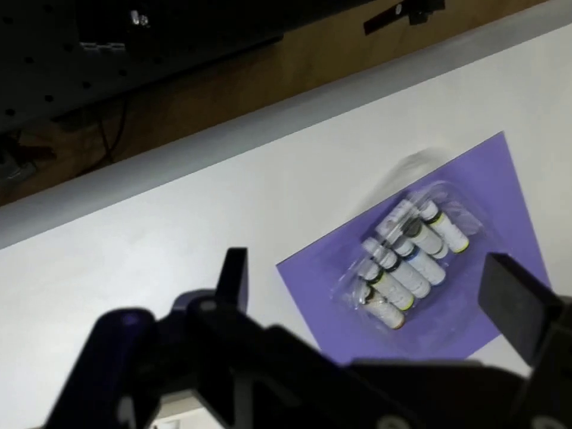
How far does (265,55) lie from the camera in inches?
47.28

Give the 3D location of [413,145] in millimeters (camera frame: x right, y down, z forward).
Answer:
(149, -81, 513)

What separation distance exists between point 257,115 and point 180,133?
741 mm

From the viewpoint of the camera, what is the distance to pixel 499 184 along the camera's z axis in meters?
0.560

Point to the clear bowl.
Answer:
(346, 292)

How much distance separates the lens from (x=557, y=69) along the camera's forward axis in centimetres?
55.3

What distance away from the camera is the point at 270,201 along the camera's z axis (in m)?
0.474

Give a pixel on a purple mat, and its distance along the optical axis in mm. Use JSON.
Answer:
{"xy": [319, 257], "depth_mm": 504}

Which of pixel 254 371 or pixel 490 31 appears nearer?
pixel 254 371

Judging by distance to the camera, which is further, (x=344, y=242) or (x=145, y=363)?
(x=344, y=242)

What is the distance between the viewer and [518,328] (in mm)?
135

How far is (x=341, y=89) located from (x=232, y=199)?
0.556 ft

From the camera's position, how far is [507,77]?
0.534 metres

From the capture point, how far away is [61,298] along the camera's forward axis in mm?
431

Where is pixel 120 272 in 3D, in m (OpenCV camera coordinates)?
(-0.168, 0.059, 0.443)

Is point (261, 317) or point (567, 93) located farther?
point (567, 93)

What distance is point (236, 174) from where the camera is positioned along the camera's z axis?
458mm

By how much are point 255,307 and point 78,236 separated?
0.200m

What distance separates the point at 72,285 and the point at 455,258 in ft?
1.454
